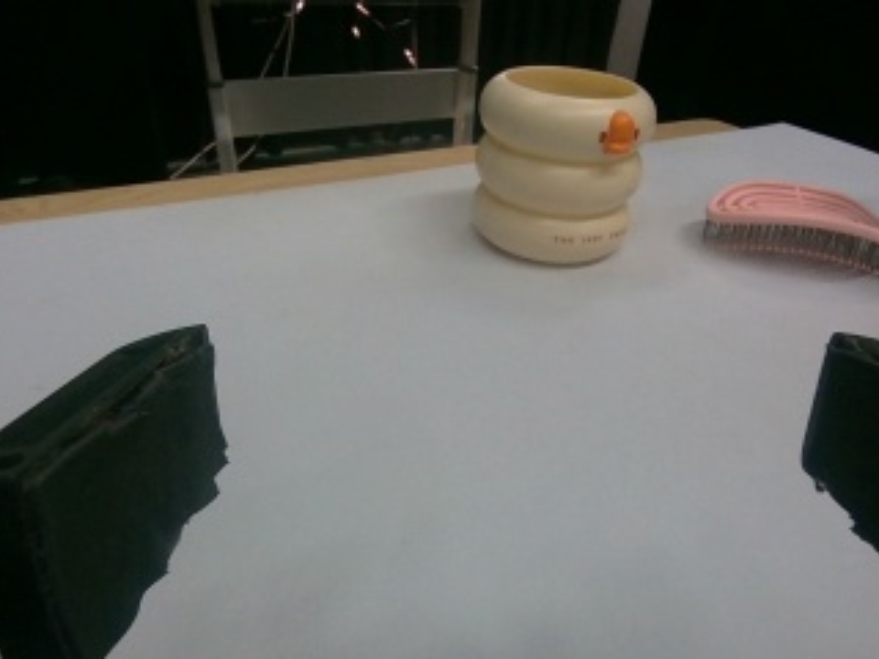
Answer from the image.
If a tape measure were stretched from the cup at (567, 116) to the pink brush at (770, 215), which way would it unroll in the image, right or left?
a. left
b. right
b
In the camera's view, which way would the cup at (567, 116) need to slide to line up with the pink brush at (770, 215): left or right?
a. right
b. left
a
